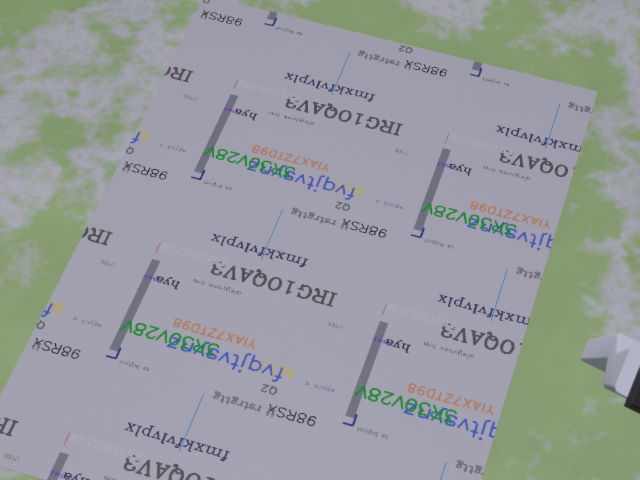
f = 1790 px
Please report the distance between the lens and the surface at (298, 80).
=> Approximately 90.3 cm.
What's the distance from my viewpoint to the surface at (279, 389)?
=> Depth: 78.8 cm.
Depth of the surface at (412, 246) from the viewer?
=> Depth: 83.9 cm.
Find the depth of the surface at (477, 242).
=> The depth is 84.2 cm.
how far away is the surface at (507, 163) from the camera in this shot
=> 87.3 cm from the camera.
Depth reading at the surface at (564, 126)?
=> The depth is 88.9 cm.
